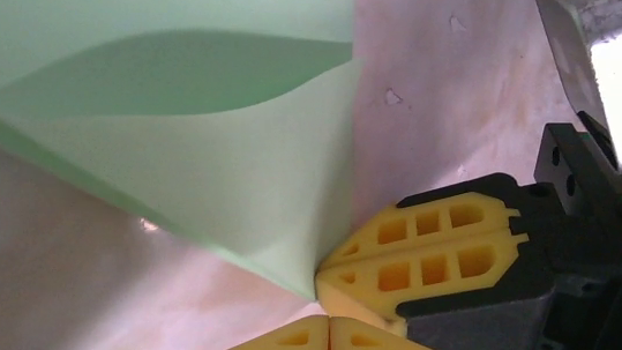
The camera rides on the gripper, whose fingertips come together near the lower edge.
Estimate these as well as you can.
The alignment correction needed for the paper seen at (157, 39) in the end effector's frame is 3.4 cm left and 5.6 cm up.
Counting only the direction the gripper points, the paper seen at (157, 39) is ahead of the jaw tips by 2.3 cm.
